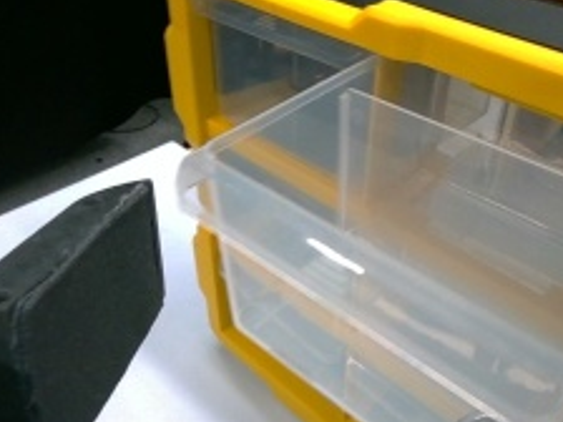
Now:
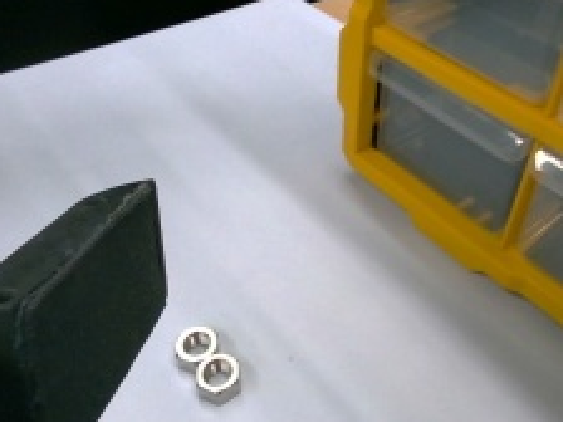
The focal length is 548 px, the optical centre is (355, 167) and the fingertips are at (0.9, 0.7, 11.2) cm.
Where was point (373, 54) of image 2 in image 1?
[220, 259]
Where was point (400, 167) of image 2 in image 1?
[255, 346]
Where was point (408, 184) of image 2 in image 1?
[264, 361]
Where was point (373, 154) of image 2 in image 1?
[233, 333]
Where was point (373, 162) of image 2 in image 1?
[234, 340]
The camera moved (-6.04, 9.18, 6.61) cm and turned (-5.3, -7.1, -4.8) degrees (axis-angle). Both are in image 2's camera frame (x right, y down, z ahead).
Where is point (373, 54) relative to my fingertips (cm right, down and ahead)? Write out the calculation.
Same point in image 1: (220, 259)
Lens distortion: small
With the camera's turn undone = (220, 259) rotated by (5.3, 7.1, 4.8) degrees = (286, 198)
Disparity in y = 198 - 54 = 144 px
Pixels from centre = 198 - 167 = 31 px
Depth = (focal length * move down - pixels from centre * move ahead) / disparity = (548 * 9.18 - 31 * 6.61) / 144 = (5030.64 - 204.91) / 144 = 4825.73 / 144 = 33.5 cm
Right of the camera = (x - centre x) * depth / focal length = (373 - 355) * 33.5 / 548 = 1.1 cm
Down from the camera = (y - centre y) * depth / focal length = (54 - 167) * 33.5 / 548 = -6.9 cm
From the fingertips = (right, down, depth) - fingertips = (1.1, -6.9, 33.5) - (0.9, 0.7, 11.2) = (0.2, -7.6, 22.3) cm
Would the fingertips close on that exact spot? no
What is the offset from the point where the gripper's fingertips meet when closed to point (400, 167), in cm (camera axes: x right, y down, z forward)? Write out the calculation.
Same point in image 1: (255, 346)
Lens distortion: small
With the camera's turn undone = (255, 346) rotated by (5.3, 7.1, 4.8) degrees = (314, 283)
Disparity in y = 283 - 167 = 116 px
Pixels from centre = 283 - 167 = 116 px
Depth = (focal length * move down - pixels from centre * move ahead) / disparity = (548 * 9.18 - 116 * 6.61) / 116 = (5030.64 - 766.76) / 116 = 4263.88 / 116 = 36.8 cm
Right of the camera = (x - centre x) * depth / focal length = (400 - 355) * 36.8 / 548 = 3.0 cm
Down from the camera = (y - centre y) * depth / focal length = (167 - 167) * 36.8 / 548 = 0.0 cm
From the fingertips = (right, down, depth) - fingertips = (3.0, 0.0, 36.8) - (0.9, 0.7, 11.2) = (2.1, -0.7, 25.6) cm
Would the fingertips close on that exact spot? no
